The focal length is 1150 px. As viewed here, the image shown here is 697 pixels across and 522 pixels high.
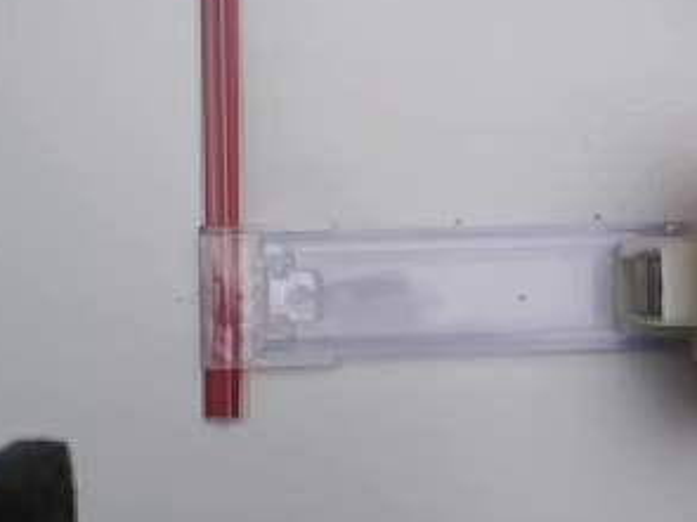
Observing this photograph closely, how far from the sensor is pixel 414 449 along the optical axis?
317 mm

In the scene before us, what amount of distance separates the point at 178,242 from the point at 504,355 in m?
0.095

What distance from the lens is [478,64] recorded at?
319 millimetres

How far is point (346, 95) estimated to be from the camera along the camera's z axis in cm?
31.9

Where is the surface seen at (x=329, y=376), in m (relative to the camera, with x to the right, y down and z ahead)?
(-0.005, 0.032, 0.318)

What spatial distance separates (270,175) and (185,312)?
44 millimetres

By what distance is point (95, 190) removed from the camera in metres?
0.320

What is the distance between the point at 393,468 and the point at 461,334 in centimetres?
4.1

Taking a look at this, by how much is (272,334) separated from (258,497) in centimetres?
4.4

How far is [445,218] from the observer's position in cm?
31.8

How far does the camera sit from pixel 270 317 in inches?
12.49

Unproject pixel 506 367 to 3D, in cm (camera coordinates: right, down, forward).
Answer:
(4.4, 2.9, 31.6)

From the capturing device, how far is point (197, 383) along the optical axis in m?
0.318

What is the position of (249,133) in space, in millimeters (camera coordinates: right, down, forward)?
(-27, -35, 320)

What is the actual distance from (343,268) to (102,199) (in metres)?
0.068

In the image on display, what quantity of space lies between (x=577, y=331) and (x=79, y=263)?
13.8 cm

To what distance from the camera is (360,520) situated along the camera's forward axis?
317 mm

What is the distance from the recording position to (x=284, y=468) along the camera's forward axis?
31.7 centimetres
